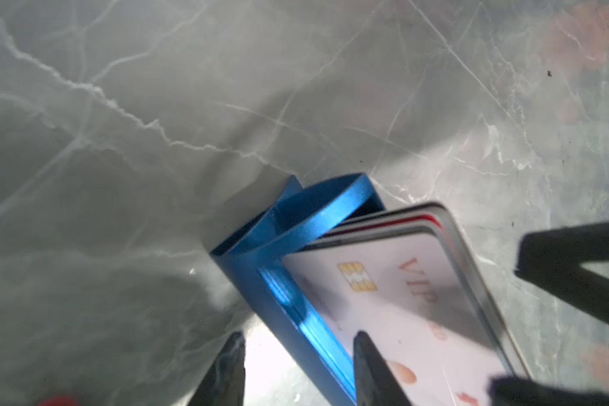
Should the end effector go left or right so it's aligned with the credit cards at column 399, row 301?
Easy: right.
